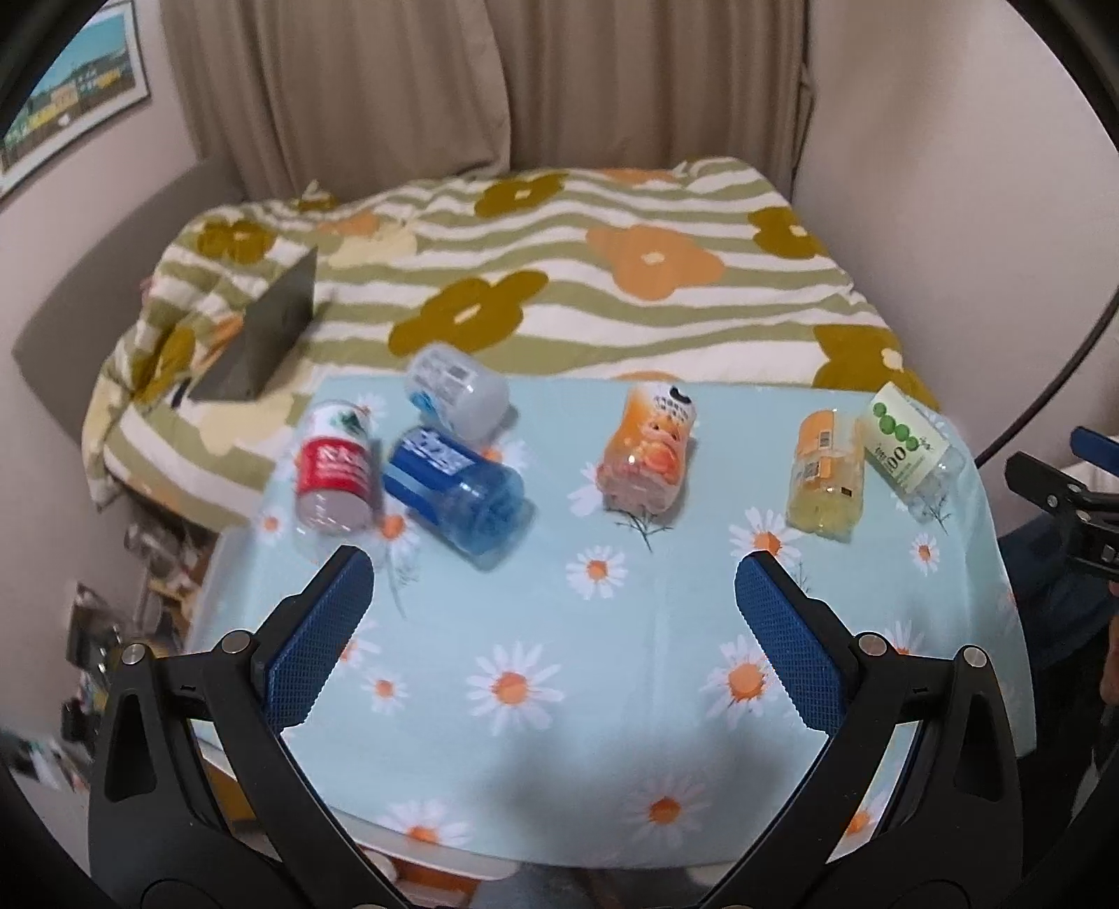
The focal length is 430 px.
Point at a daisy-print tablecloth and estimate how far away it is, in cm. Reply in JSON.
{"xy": [595, 700], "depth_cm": 23.1}
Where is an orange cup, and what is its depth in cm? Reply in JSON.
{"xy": [651, 448], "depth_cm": 27.6}
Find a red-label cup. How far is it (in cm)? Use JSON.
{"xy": [334, 476], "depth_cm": 28.1}
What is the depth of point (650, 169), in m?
1.286
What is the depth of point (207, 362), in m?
0.772
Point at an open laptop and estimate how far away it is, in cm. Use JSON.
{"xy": [273, 329], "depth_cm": 68.6}
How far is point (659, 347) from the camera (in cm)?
61.7
